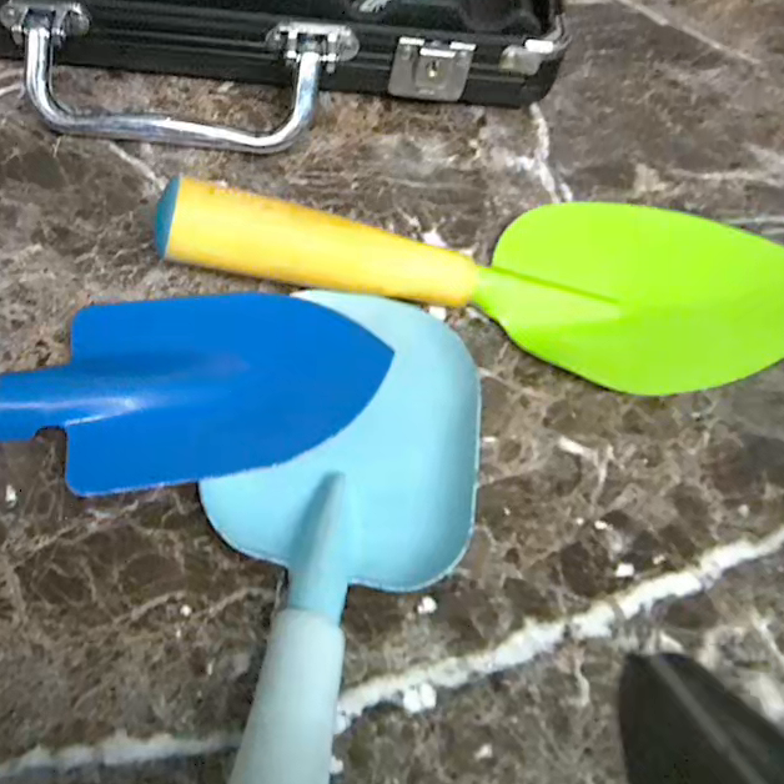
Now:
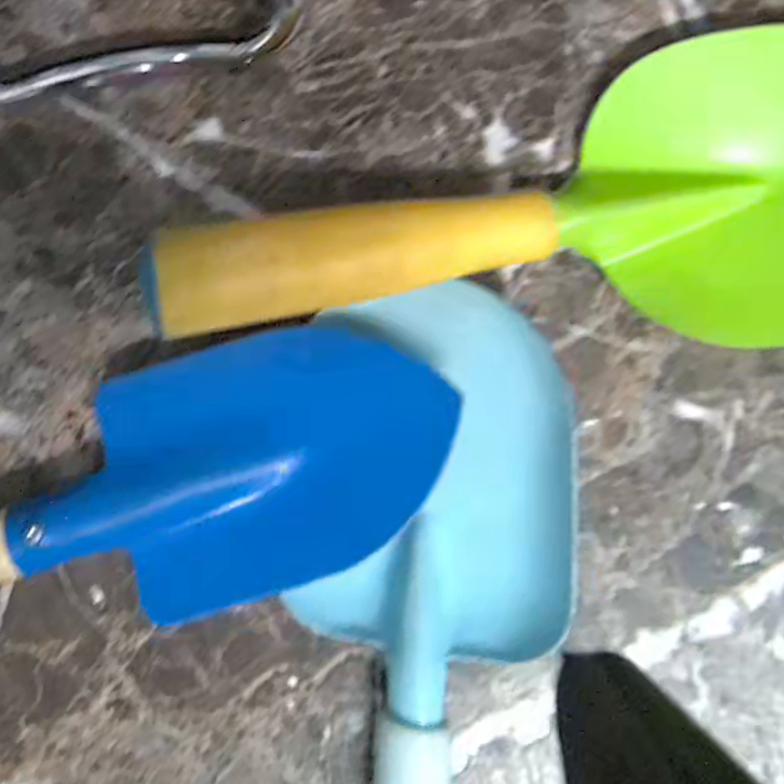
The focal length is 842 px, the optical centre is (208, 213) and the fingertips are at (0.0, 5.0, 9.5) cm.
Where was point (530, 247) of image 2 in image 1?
[457, 287]
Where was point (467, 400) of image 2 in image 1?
[395, 373]
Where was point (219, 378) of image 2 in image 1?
[193, 312]
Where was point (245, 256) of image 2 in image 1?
[249, 211]
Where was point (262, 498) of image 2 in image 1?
[208, 403]
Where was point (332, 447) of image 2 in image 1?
[278, 376]
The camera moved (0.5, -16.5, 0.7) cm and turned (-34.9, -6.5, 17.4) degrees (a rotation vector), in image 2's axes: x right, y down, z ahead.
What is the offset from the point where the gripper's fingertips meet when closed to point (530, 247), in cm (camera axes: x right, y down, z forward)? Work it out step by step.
In image 1: (457, 287)
Lens distortion: small
Corrected for the turn = (457, 287) rotated by (34.9, 6.5, -17.4) degrees = (546, -396)
Disparity in y = -396 - 247 = -643 px
Pixels from centre = -396 - 213 = -609 px
Depth = (focal length · move down - pixels from centre · move ahead) / disparity = (842 · (-16.5) - (-609) · 0.7) / (-643) = (-13893 - (-426.3)) / (-643) = -13466.7 / (-643) = 20.9 cm
Right of the camera = (x - centre x) · depth / focal length = (530 - 208) · 20.9 / 842 = 8.0 cm
Down from the camera = (y - centre y) · depth / focal length = (247 - 213) · 20.9 / 842 = 0.8 cm
Offset = (right, down, depth) - fingertips = (8.0, 0.8, 20.9) - (0.0, 5.0, 9.5) = (8.0, -4.2, 11.4) cm
Would the fingertips close on that exact spot? no
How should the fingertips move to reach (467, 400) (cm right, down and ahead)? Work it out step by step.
In image 1: (395, 373)
Lens distortion: small
Corrected for the turn = (395, 373) rotated by (34.9, 6.5, -17.4) degrees = (483, -254)
Disparity in y = -254 - 400 = -654 px
Pixels from centre = -254 - 213 = -467 px
Depth = (focal length · move down - pixels from centre · move ahead) / disparity = (842 · (-16.5) - (-467) · 0.7) / (-654) = (-13893 - (-326.9)) / (-654) = -13566.1 / (-654) = 20.7 cm
Right of the camera ≈ 6.4 cm
Down from the camera ≈ 4.3 cm
Offset = (right, down, depth) - fingertips = (6.4, 4.3, 20.7) - (0.0, 5.0, 9.5) = (6.4, -0.7, 11.2) cm
Would the fingertips close on that exact spot? no
